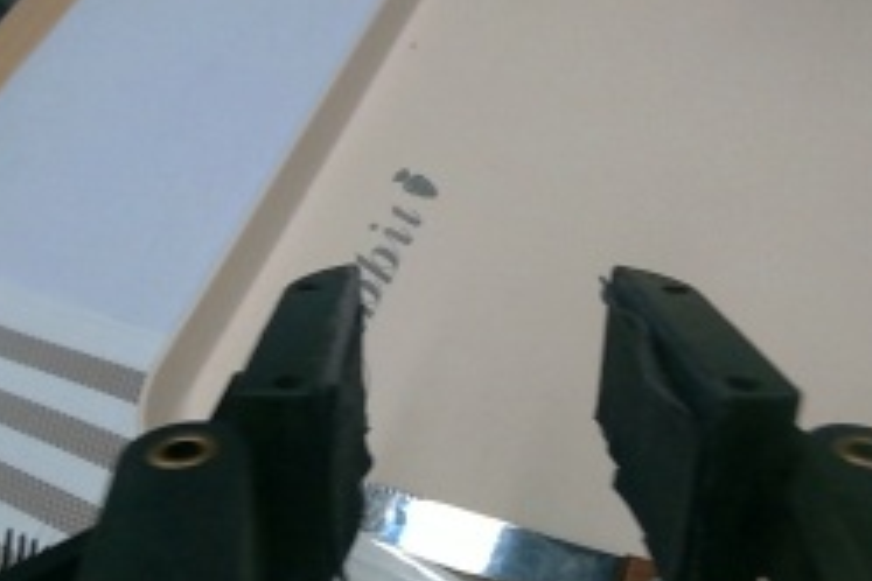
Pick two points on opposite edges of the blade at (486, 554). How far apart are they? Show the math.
Real span: about 1.3 cm
Edges: (481, 574), (497, 521)
Span in the image = sqrt((497 - 481)^2 + (574 - 521)^2) = 55 px
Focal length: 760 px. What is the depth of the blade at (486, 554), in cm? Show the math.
Distance from the camera = focal length * real span / span in the image = 760 * 1.3 / 55 = 18.0 cm
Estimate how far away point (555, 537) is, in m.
0.184
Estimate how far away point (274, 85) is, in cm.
32.3
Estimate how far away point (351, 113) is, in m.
0.291
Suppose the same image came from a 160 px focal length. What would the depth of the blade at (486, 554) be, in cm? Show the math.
Distance from the camera = focal length * real span / span in the image = 160 * 1.3 / 55 = 3.8 cm
